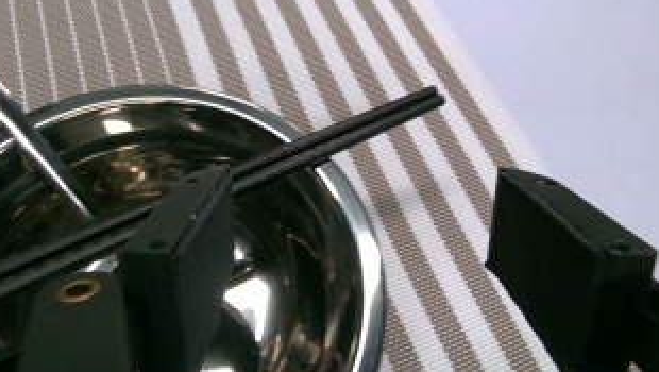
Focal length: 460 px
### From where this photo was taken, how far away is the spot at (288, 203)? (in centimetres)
16.3 centimetres.

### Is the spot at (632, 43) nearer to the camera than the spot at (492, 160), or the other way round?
The spot at (492, 160), I think.

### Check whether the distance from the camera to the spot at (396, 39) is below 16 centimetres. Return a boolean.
false

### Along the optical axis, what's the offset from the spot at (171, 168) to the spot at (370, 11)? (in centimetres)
It's 9.5 centimetres farther away.

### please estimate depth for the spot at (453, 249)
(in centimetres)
Its depth is about 20.2 centimetres.

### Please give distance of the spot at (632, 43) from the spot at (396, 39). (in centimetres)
Roughly 15.7 centimetres in a straight line.

